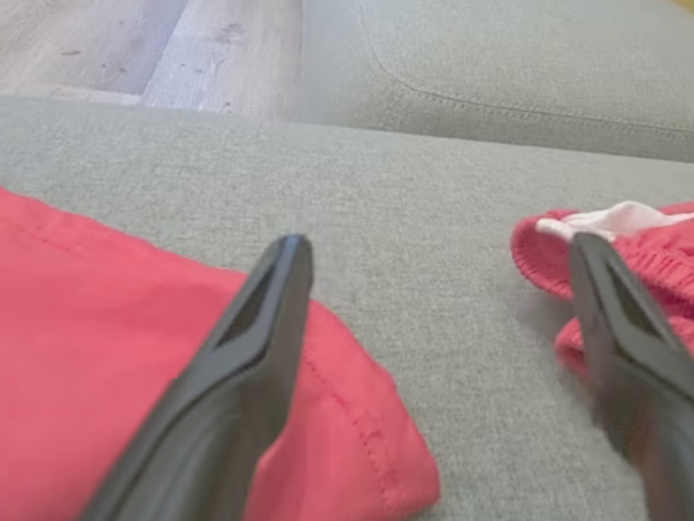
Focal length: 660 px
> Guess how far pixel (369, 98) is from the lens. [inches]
22
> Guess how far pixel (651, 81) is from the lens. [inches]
23
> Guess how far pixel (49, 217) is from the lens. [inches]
9
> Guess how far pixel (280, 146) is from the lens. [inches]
13
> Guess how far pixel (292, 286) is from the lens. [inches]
4
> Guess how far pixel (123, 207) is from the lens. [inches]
10
